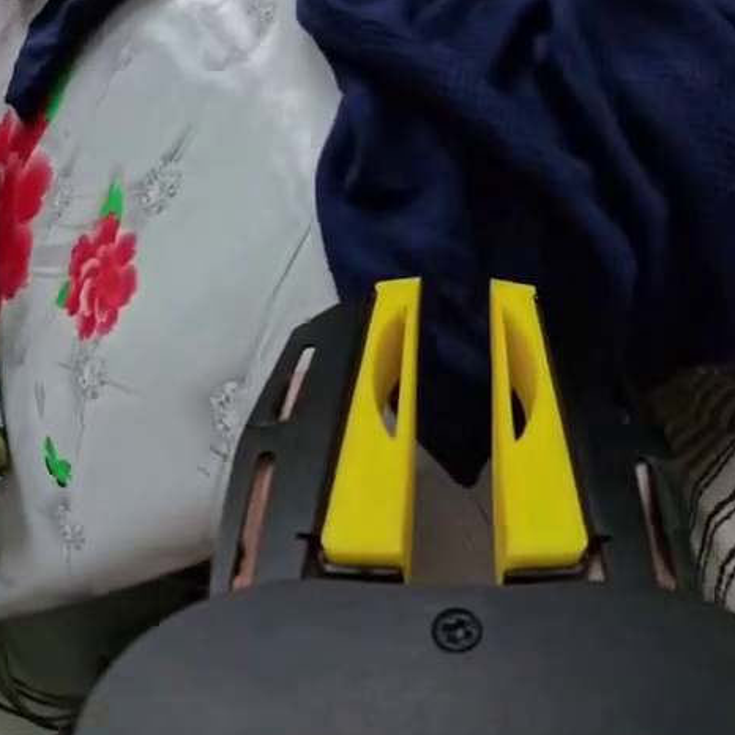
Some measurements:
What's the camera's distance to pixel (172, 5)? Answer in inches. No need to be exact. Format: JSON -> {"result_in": 10}
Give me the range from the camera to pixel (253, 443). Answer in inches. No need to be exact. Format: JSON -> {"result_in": 3}
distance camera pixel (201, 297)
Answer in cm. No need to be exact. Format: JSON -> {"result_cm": 23}
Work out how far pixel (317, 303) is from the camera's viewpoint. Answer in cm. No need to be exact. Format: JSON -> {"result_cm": 20}
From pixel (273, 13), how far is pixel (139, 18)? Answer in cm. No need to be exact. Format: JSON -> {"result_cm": 15}
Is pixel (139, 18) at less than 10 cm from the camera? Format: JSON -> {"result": false}
